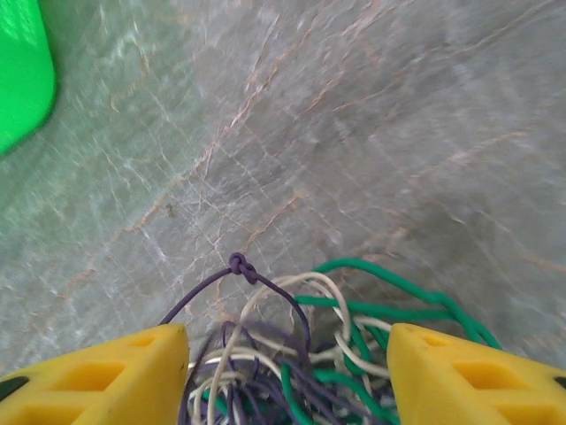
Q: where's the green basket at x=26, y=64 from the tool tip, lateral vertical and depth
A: left by 5.8 inches, up by 2.4 inches and forward by 5.5 inches
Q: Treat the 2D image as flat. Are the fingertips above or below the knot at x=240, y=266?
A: below
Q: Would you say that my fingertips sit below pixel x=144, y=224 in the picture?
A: yes
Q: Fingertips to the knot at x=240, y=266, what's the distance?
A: 2.6 inches
